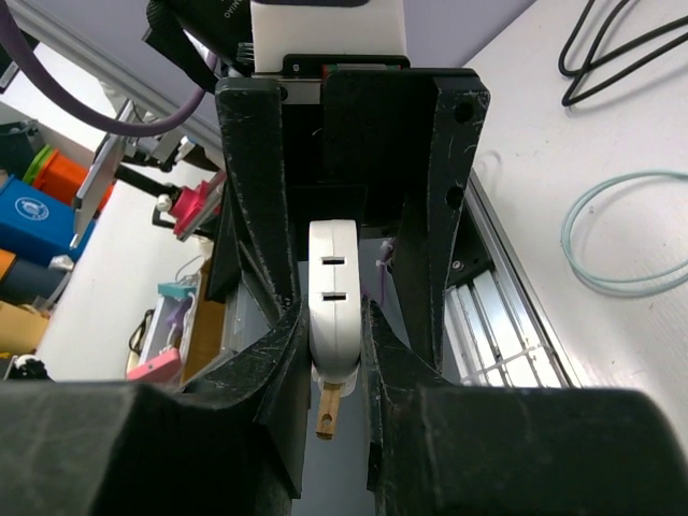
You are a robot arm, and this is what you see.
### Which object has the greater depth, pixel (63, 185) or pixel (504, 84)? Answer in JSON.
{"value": "pixel (63, 185)"}

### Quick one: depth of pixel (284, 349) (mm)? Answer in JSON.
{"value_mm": 97}

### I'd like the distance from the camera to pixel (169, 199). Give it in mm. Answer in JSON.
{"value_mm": 1346}

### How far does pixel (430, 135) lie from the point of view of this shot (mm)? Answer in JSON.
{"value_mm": 159}

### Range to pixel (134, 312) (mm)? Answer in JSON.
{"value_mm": 1630}

